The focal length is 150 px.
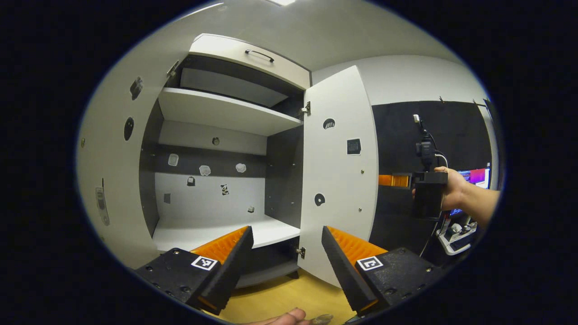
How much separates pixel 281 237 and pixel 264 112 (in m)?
0.448

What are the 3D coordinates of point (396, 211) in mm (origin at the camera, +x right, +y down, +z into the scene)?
(1058, 525, 1048)

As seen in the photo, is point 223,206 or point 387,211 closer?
point 223,206

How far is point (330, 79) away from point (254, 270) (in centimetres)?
83.6

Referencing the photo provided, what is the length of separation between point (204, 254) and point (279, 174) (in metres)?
0.515

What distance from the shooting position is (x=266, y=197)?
653 millimetres

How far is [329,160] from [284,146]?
239mm

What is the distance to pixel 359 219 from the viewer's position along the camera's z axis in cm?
29.9

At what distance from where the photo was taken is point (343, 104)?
369mm

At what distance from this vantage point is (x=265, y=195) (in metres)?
0.659

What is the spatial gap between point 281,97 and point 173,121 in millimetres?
478

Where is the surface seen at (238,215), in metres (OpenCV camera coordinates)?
(-0.217, 0.254, 0.574)

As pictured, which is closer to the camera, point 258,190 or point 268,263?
point 268,263

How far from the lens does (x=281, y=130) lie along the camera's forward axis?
60.0 centimetres

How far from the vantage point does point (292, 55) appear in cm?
120.6

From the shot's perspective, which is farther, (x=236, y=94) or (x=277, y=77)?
(x=236, y=94)

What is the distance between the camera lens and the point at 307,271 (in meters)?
0.386

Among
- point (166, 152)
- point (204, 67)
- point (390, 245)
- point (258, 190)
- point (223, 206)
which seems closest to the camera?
point (204, 67)

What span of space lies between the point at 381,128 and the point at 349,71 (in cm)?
117.0

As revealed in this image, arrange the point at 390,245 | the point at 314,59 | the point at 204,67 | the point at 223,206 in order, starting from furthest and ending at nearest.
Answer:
the point at 314,59, the point at 390,245, the point at 223,206, the point at 204,67

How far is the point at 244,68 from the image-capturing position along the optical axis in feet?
1.153

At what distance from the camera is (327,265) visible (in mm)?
333

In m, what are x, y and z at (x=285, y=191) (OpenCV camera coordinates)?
(-0.009, 0.116, 0.547)
